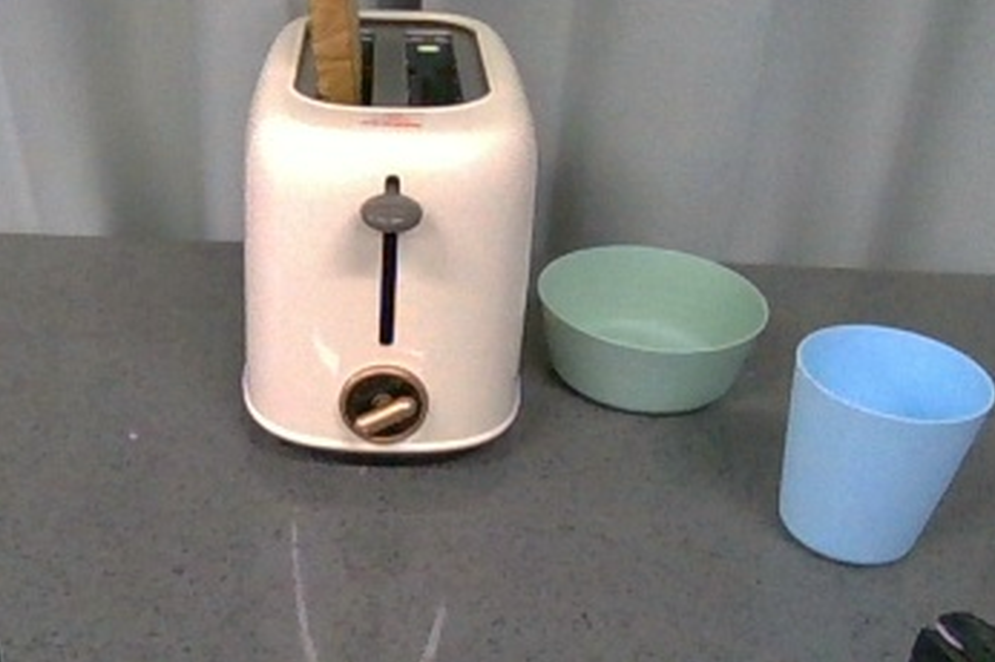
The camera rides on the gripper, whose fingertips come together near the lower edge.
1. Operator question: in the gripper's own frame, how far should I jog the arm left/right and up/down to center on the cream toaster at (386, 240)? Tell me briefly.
Move 1.0 centimetres right and 10.9 centimetres down.
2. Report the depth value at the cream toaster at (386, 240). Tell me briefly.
Roughly 47.3 centimetres from the viewpoint.
